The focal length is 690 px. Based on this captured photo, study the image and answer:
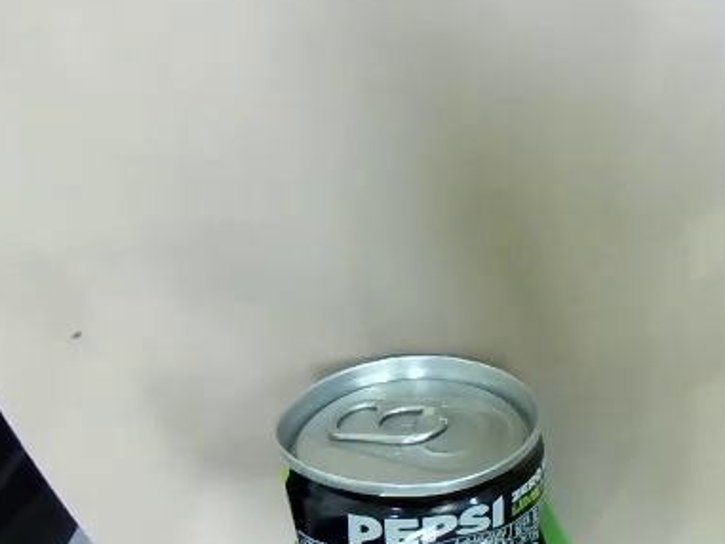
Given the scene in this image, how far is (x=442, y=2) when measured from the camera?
122mm

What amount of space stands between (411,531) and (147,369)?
0.290 ft

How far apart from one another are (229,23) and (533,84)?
0.06 m

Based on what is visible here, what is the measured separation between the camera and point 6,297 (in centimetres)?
17.0

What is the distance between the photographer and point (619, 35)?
0.385ft

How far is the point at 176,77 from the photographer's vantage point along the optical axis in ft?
0.45

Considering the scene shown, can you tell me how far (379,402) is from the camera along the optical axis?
138 mm

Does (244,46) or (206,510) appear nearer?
(244,46)

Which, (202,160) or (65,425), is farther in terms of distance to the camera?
(65,425)

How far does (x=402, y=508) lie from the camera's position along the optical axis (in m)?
0.11

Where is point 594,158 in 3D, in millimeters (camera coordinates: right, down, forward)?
(44, -22, 127)

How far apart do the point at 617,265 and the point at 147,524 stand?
15.2 cm

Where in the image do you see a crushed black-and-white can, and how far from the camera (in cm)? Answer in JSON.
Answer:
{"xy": [415, 489], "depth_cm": 10.9}

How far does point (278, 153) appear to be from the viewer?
0.459 feet

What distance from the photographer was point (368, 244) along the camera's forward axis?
14.3 centimetres

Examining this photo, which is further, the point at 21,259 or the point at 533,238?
the point at 21,259

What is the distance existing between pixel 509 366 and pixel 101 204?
0.10m

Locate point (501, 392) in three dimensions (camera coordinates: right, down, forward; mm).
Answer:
(28, 24, 138)
